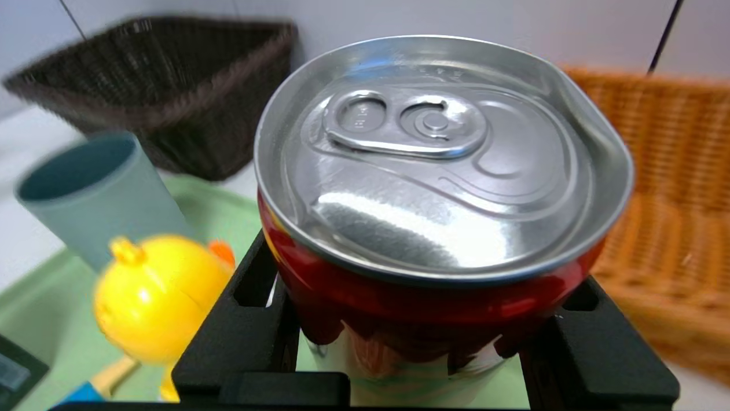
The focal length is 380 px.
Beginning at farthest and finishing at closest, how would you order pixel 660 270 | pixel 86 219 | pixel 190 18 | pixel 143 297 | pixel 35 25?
pixel 35 25
pixel 190 18
pixel 660 270
pixel 86 219
pixel 143 297

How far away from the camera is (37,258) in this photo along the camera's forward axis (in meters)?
0.331

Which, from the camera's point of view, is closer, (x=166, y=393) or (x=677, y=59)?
(x=166, y=393)

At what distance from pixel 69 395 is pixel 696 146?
428 millimetres

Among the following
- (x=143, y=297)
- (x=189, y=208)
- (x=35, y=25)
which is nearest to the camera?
(x=143, y=297)

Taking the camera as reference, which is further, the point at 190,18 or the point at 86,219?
the point at 190,18

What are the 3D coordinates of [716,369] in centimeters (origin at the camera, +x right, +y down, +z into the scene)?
(17.4, 8.1, 18.4)

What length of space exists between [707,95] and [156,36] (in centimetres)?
58.4

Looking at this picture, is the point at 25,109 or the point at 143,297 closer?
the point at 143,297

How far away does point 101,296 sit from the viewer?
143mm

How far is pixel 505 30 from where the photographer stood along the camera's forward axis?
0.957 feet

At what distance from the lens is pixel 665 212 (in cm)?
27.0

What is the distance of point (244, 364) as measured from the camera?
6.9 cm

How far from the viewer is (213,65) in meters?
0.474

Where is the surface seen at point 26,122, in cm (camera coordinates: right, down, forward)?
(-51.3, -12.6, 57.1)

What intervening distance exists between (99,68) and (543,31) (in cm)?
50.9

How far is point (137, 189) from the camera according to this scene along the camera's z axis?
0.234m

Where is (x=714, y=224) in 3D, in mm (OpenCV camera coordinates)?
(241, 13, 256)

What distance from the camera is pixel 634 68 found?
0.862 ft

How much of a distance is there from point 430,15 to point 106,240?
292 mm

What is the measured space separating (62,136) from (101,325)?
0.516 meters

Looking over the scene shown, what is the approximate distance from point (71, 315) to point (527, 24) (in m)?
0.404

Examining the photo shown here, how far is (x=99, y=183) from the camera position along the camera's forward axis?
0.882ft
